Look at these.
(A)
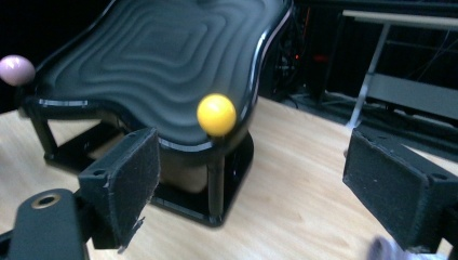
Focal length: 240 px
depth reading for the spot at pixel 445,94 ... 128.3 cm.
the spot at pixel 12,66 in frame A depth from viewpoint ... 25.7 cm.
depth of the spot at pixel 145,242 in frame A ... 23.3 cm.
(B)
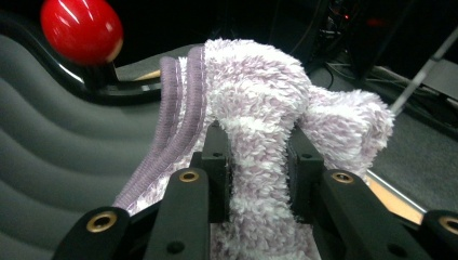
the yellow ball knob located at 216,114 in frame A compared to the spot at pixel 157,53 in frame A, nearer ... The yellow ball knob located at 216,114 in frame A.
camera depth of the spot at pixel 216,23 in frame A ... 29.7 cm.
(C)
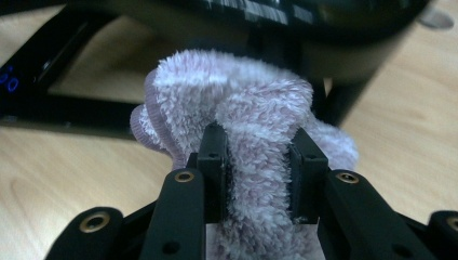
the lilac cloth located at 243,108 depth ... 9.4 cm.
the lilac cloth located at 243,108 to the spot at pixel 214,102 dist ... 1.4 cm.
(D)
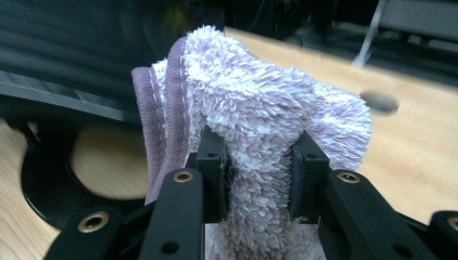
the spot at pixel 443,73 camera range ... 139.3 cm.
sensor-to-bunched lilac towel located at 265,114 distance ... 8.5 cm.
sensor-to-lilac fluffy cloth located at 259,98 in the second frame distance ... 9.2 cm.
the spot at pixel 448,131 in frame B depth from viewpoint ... 138.9 cm.
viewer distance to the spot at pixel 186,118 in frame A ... 22.6 cm.
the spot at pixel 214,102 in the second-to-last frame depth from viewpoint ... 10.0 cm.
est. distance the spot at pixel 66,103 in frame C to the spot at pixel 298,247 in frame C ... 19.7 cm.
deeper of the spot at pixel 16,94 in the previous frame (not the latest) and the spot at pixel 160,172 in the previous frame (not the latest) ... The spot at pixel 16,94 in the previous frame (not the latest).
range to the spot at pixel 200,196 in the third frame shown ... 6.2 cm.
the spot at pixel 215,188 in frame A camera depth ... 22.7 cm.
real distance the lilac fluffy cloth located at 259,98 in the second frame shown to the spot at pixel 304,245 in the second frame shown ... 5.6 cm.
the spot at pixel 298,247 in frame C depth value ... 8.2 cm.
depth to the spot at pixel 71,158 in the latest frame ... 27.2 cm.
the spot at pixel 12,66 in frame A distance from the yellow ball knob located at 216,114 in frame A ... 24.8 cm.
